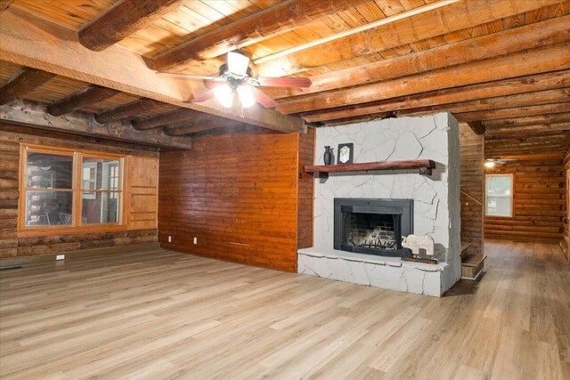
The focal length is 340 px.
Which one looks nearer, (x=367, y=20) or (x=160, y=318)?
(x=367, y=20)

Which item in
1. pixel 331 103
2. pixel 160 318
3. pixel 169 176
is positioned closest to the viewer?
pixel 160 318

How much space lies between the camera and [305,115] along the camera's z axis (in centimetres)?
530

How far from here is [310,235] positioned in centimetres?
593

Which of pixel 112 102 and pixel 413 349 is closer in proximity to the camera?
pixel 413 349

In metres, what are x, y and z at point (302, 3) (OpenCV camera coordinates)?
(0.11, -1.23, 2.21)

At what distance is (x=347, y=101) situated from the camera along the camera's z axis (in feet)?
13.9

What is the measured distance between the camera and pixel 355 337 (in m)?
3.05

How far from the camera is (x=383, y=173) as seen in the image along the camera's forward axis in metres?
5.26

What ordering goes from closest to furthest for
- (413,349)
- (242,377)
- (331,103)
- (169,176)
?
(242,377), (413,349), (331,103), (169,176)

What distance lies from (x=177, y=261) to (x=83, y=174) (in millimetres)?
2757

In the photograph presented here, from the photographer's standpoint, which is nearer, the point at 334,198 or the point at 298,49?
the point at 298,49

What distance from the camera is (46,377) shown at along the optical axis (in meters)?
2.31

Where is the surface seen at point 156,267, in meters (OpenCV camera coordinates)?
(-2.27, 1.36, 5.92)

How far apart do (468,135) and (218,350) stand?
6207mm

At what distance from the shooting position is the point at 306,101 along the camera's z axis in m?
4.59

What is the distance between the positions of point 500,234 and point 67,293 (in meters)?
11.7

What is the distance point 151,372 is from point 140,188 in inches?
241

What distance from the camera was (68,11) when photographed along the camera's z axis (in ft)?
8.17

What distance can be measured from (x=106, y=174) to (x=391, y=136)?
610 cm

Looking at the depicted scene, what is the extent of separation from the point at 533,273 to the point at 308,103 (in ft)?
16.0

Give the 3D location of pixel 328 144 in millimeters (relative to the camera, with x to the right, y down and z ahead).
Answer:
(754, -793, 5871)

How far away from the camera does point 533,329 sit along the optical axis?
3273 mm
